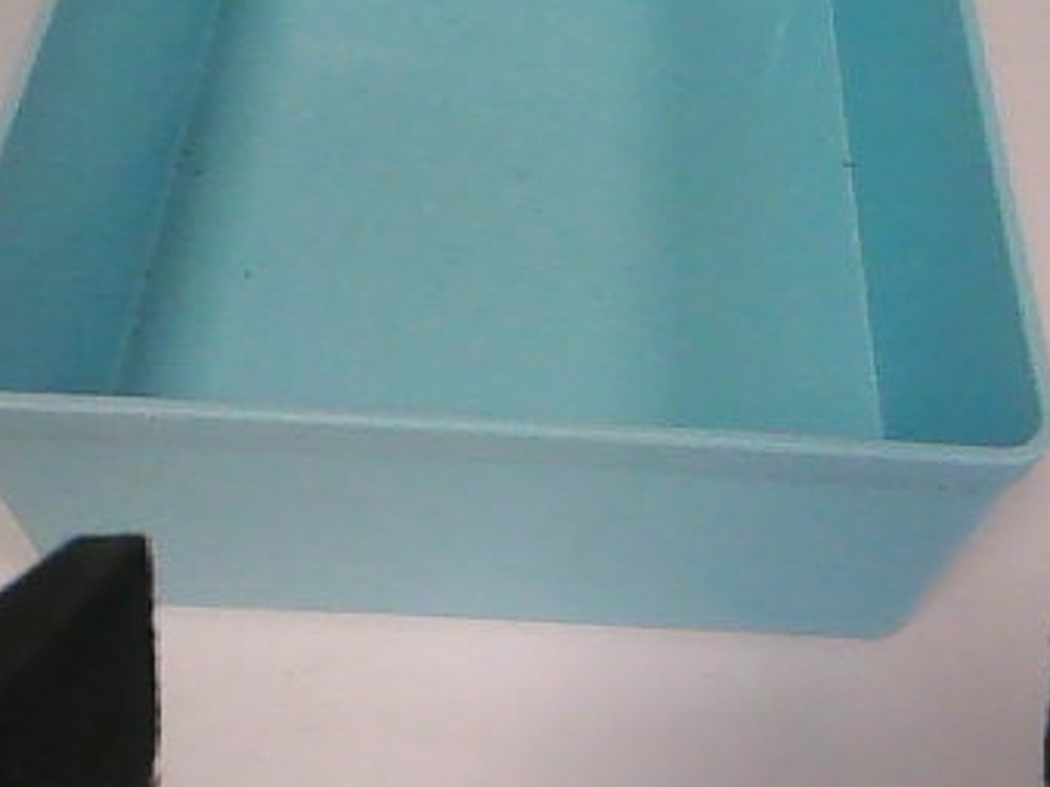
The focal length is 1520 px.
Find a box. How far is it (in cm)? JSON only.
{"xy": [487, 224], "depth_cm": 47.6}
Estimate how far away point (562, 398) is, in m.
0.440
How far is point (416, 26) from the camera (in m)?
0.527
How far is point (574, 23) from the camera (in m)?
0.537
